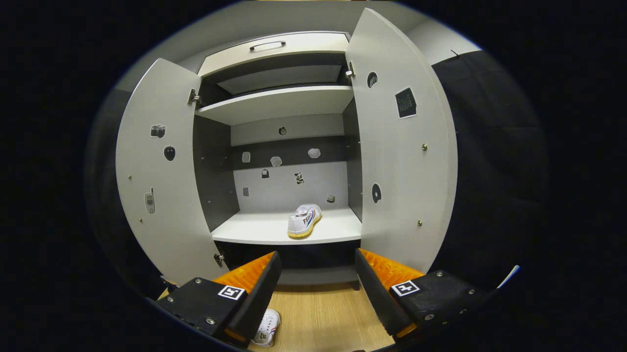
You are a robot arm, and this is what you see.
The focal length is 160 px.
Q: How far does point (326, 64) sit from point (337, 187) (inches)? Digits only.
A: 23.3
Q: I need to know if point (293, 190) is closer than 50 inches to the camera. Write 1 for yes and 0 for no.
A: 1
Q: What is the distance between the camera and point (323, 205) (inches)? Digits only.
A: 27.4
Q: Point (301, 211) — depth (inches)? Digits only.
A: 21.8
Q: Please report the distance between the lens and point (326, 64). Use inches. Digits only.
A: 17.2
